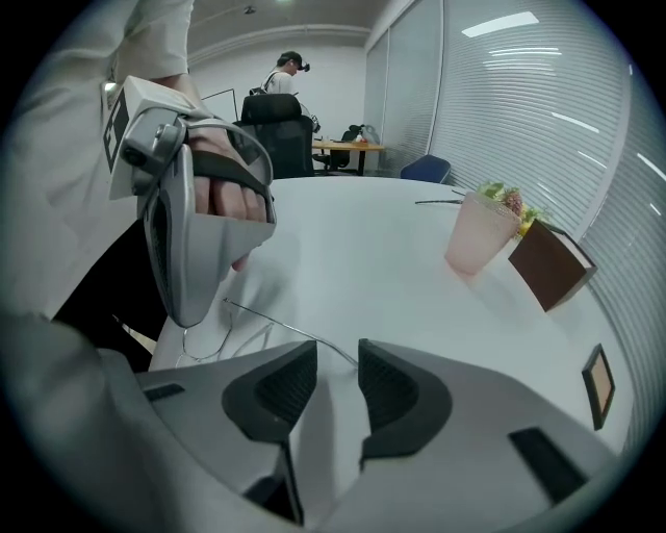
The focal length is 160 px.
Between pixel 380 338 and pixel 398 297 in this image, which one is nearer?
pixel 380 338

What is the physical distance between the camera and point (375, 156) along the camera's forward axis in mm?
2061

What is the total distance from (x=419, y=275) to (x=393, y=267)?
0.036 m

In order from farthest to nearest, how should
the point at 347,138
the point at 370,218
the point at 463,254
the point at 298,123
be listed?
1. the point at 347,138
2. the point at 298,123
3. the point at 370,218
4. the point at 463,254

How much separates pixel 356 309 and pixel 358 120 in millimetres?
3420

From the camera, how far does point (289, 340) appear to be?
0.133 metres

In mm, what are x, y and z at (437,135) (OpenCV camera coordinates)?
(715, -919, 819)

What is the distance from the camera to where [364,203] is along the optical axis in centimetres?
33.9

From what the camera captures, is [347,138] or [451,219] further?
[347,138]

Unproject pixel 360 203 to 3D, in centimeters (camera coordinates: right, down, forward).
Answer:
(5.3, -13.8, 33.9)

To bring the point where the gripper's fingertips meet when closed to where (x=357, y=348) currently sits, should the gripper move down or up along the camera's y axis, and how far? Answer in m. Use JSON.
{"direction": "down", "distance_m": 0.022}

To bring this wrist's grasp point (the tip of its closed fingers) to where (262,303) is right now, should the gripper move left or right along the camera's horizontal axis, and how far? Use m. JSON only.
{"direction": "left", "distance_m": 0.074}

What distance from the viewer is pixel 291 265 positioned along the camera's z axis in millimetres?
201

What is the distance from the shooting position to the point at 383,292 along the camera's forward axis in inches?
6.89

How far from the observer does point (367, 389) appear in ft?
0.295

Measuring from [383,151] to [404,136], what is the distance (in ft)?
1.910

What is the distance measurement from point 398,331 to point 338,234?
0.168 meters

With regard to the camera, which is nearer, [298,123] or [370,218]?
[370,218]

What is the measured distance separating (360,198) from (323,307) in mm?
296

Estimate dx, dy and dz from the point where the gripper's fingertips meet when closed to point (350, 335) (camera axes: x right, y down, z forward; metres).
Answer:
(0.019, 0.013, 0.033)

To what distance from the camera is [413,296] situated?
0.170m

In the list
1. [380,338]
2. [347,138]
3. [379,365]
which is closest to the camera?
[379,365]

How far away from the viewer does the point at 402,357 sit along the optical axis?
7.7cm

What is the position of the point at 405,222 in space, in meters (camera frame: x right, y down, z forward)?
(0.133, -0.083, 0.288)

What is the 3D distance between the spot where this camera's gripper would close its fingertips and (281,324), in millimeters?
62

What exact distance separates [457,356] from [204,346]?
0.821 feet

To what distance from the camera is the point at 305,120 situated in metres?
0.743
